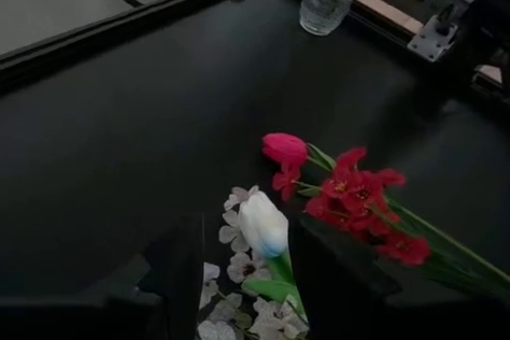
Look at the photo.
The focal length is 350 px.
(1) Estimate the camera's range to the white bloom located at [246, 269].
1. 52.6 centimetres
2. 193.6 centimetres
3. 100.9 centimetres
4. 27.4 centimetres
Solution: 4.
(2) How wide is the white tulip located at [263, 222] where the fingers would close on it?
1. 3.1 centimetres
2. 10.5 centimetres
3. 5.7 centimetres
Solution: 1.
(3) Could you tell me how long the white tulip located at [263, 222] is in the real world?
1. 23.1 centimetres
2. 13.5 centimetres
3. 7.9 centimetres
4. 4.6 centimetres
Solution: 4.
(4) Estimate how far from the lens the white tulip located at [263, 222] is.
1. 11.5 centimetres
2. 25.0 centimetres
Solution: 2.
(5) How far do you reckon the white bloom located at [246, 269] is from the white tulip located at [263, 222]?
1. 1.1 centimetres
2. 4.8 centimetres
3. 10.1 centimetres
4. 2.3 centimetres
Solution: 2.
